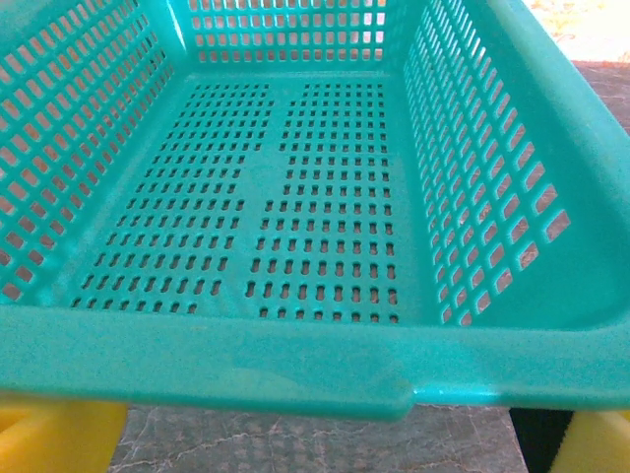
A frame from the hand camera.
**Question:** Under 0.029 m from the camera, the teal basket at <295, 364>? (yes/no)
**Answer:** no

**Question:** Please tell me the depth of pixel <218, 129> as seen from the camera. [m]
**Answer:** 0.29

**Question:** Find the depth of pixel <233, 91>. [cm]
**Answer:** 33

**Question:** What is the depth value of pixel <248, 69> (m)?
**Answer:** 0.35

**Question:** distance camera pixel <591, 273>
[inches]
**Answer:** 3

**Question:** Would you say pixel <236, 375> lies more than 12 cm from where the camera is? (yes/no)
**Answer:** no

